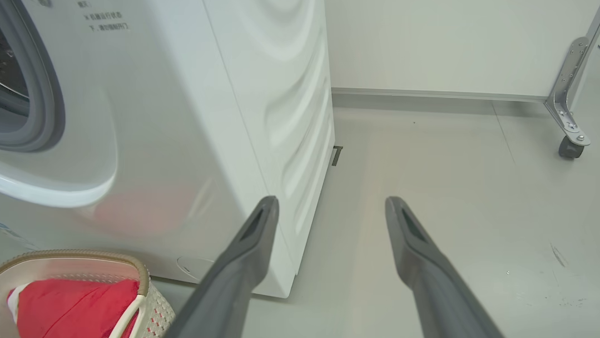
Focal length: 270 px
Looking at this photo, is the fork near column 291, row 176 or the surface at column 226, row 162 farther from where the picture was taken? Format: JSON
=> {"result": null}
